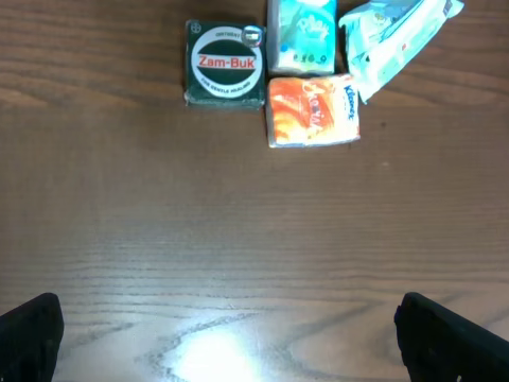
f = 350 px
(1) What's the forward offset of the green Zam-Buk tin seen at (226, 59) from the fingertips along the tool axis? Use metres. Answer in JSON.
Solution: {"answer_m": 0.217}
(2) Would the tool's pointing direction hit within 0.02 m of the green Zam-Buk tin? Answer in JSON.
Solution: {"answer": false}
